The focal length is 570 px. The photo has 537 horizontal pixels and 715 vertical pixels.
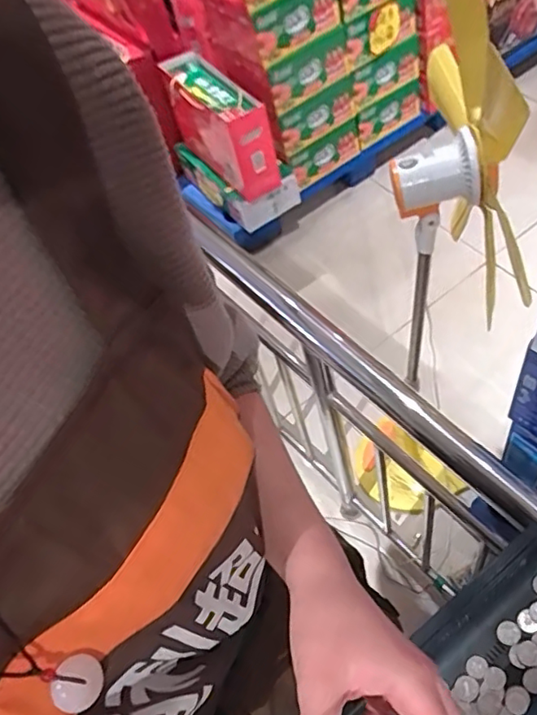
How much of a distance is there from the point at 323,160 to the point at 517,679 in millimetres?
2124

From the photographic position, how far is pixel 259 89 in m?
2.040

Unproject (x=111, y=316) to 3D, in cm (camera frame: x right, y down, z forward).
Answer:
(-5.9, -1.1, 26.0)

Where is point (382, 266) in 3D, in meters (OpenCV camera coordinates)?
(0.440, -0.313, 2.218)

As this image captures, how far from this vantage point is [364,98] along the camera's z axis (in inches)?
91.97

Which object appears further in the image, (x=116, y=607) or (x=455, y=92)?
(x=455, y=92)

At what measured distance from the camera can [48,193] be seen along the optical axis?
0.811ft

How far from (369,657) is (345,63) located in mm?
2197

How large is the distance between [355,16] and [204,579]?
2.182 meters

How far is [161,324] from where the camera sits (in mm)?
272

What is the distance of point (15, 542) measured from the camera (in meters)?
0.221

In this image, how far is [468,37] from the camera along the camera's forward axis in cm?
79.7

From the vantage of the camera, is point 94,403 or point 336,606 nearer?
point 94,403

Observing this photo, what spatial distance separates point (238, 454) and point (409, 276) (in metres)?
1.906

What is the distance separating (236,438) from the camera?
0.981 feet

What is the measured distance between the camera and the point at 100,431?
0.247 meters

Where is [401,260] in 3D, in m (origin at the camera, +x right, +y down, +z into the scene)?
(0.504, -0.331, 2.177)

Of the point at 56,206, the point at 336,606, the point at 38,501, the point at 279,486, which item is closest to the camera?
the point at 38,501

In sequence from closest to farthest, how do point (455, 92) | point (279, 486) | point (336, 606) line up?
point (336, 606) → point (279, 486) → point (455, 92)

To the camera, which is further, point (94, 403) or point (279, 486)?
point (279, 486)

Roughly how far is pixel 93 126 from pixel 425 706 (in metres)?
0.284

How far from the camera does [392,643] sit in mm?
265

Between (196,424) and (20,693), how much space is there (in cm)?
13.4
